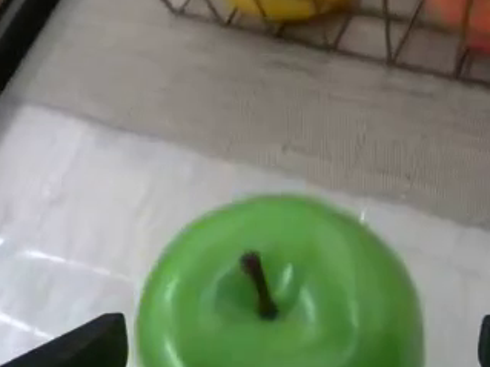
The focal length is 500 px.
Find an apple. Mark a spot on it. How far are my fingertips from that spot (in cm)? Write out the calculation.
Where the fingertips would meet: at (307, 335), depth ≈ 11.0 cm
Apple: at (280, 332), depth ≈ 11.1 cm
Ahead = object depth − fingertip depth = 11.1 − 11.0 = 0.1 cm
Right of the fingertips ≈ -0.6 cm
Down from the fingertips ≈ 0.0 cm
Total distance = √(ahead² + right² + down²) = √(0.1² + (-0.6)² + 0.0²) = 0.6 cm
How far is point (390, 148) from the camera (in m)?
0.203
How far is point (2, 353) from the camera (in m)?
0.195
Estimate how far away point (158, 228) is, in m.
0.206
